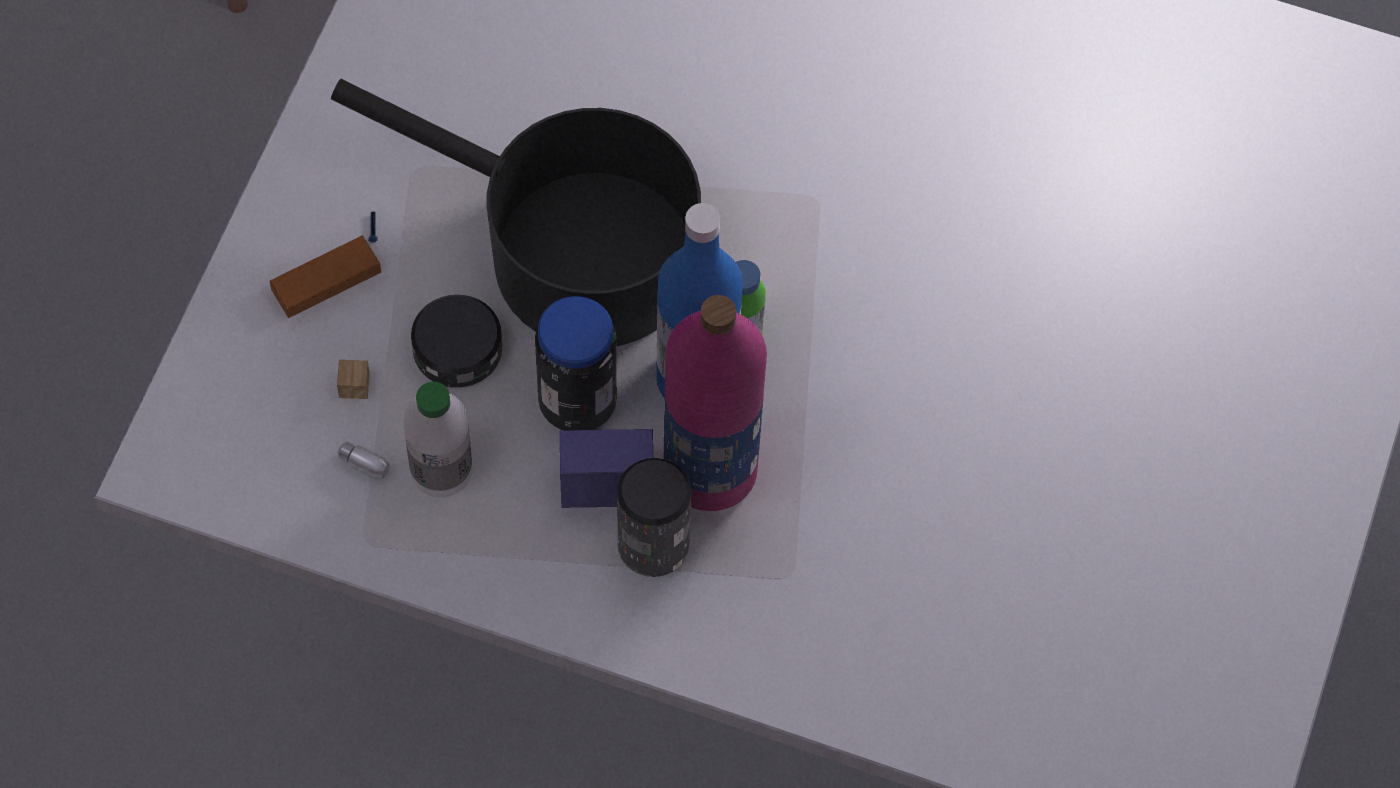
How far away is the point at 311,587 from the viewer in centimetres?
401.1

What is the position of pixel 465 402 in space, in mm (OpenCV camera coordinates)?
(-220, 8, 3098)

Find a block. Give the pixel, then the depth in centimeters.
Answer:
[325,276], 313.4 centimeters

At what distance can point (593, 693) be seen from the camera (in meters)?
3.956

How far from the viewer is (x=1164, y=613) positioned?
301.6cm

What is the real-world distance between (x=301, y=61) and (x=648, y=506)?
1.602 metres

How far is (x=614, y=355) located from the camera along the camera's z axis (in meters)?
2.996

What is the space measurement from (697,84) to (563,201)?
189 millimetres

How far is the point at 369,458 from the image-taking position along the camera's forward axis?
3046mm

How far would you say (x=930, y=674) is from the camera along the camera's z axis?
298.4cm

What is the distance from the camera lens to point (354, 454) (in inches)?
120.01

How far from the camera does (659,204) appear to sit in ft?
10.480

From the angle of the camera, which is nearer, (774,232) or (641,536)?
(641,536)

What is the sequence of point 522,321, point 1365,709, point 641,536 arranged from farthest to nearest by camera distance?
1. point 1365,709
2. point 522,321
3. point 641,536

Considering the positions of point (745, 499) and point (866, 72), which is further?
point (866, 72)

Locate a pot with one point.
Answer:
(571, 206)

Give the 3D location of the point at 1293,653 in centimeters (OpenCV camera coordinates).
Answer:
(54.0, 23.6, 300.1)

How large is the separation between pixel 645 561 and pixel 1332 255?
74.7 cm

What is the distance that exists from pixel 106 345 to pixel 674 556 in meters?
1.386
